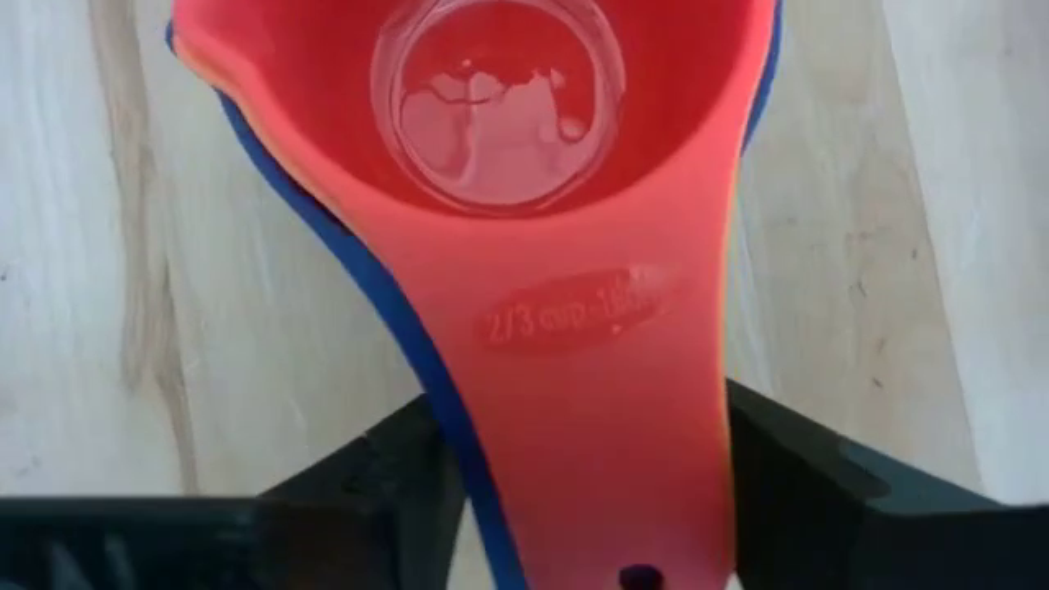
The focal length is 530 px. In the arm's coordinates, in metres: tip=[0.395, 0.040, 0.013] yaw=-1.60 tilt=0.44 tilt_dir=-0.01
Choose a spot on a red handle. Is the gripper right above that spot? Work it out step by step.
Red handle: pixel (607, 443)
Spot straight below the gripper: (577, 389)
Gap right in the image ≈ 0.001 m
Gap up in the image ≈ -0.004 m
Image right, in the arm's axes = (cos(yaw), sin(yaw)) = (cos(-1.60), sin(-1.60)) = (-0.029, -1.000)
Image up, in the arm's axes = (-sin(yaw), cos(yaw)) = (1.000, -0.029)
Move = gap right × image right + gap up × image up = 0.001 × (-0.029, -1.000) + (-0.004) × (1.000, -0.029) = (-0.004, -0.001) m
Goal = tip + move = (0.395, 0.040) + (-0.004, -0.001) = (0.391, 0.039) m
Length of the move = √((-0.004)² + (-0.001)²) = 0.004 m
Lined up (within 0.02 m)? 0.004 < 0.02, so yes
